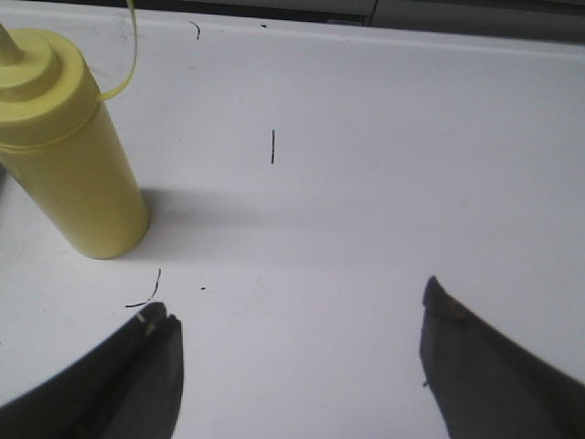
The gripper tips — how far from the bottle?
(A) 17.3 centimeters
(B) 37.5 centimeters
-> (A) 17.3 centimeters
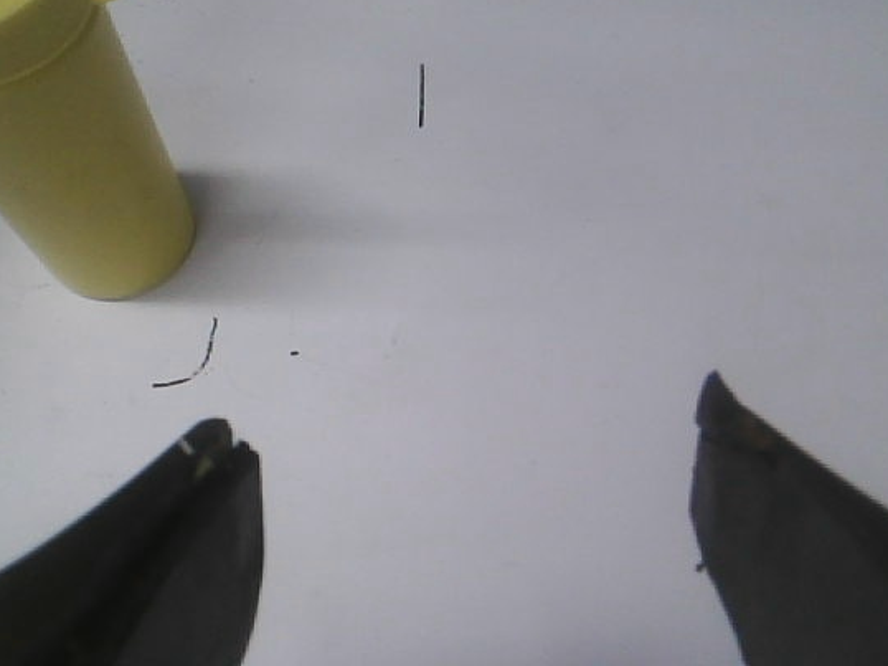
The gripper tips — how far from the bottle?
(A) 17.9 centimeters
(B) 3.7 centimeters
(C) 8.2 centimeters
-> (A) 17.9 centimeters
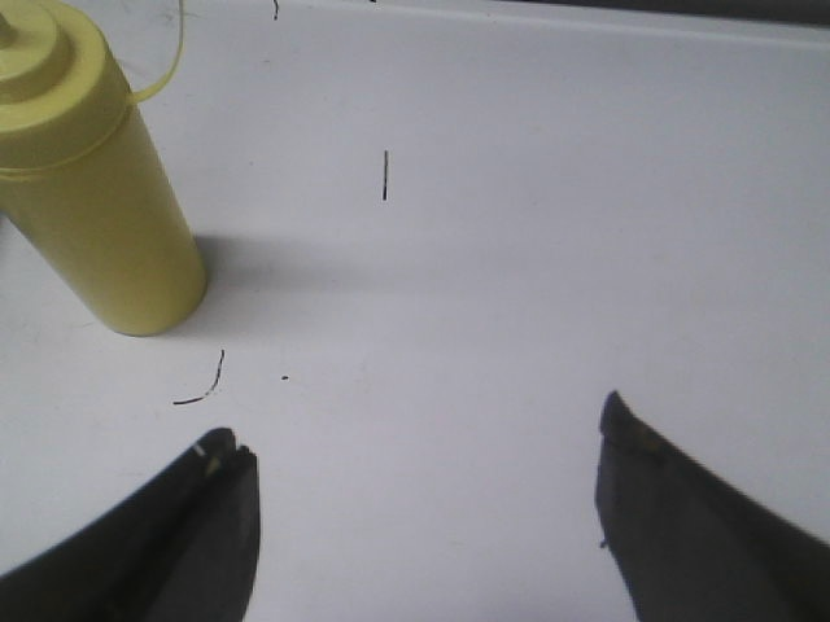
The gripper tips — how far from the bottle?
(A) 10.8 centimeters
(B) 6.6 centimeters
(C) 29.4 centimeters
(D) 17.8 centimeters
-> (D) 17.8 centimeters
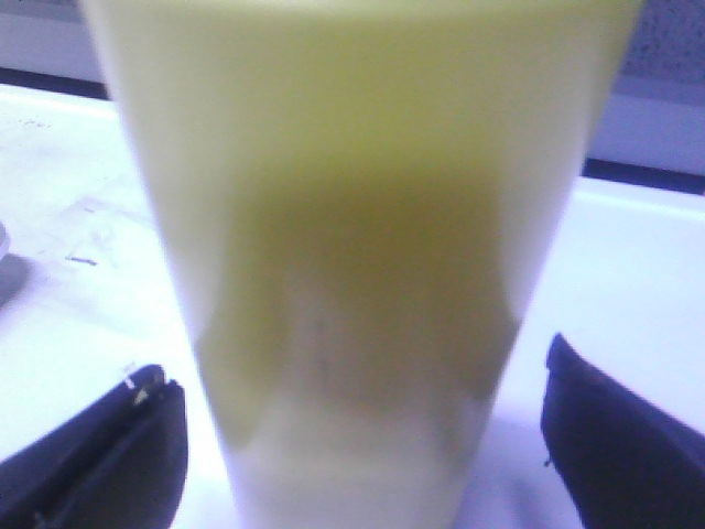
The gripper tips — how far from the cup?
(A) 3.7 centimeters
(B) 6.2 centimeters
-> (B) 6.2 centimeters
